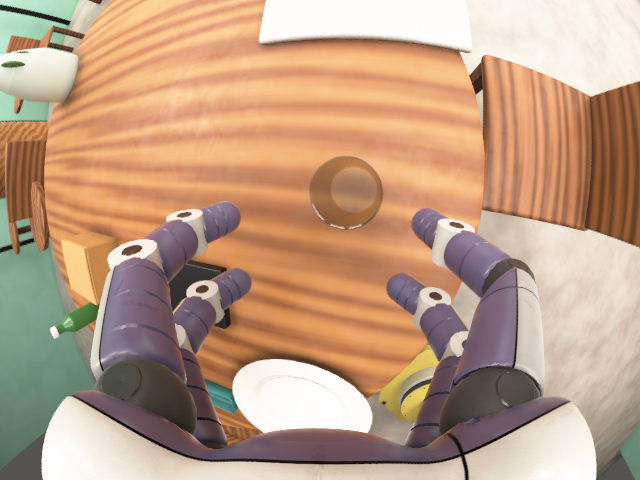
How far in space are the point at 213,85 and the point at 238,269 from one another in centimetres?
30.5

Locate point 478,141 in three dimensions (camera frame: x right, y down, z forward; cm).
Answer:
(20.3, -12.6, 26.9)

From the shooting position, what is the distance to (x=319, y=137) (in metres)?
0.313

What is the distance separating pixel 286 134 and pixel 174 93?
0.234 meters

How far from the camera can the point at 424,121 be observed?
27.9 cm

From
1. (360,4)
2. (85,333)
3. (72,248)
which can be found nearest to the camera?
(360,4)

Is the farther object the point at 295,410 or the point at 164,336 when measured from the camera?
the point at 295,410

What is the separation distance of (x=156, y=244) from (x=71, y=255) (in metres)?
0.547

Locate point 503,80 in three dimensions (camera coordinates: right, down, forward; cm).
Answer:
(46.2, -40.1, 44.1)

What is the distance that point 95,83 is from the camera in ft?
1.244

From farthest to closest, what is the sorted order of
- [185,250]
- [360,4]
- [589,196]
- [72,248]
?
[589,196], [72,248], [360,4], [185,250]

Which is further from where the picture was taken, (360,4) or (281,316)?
(281,316)

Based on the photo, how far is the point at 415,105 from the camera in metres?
0.277

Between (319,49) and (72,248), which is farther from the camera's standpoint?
(72,248)

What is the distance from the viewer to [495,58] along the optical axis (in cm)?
43.0

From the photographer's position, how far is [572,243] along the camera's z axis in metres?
0.843

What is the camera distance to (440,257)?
0.495ft

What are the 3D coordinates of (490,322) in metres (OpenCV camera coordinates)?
(0.057, 0.028, 0.070)

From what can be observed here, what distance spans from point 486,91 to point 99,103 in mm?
938

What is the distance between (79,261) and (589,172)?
1.299 m

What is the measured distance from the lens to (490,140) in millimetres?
492

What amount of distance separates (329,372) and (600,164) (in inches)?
33.57

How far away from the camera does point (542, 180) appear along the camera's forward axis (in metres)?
0.475
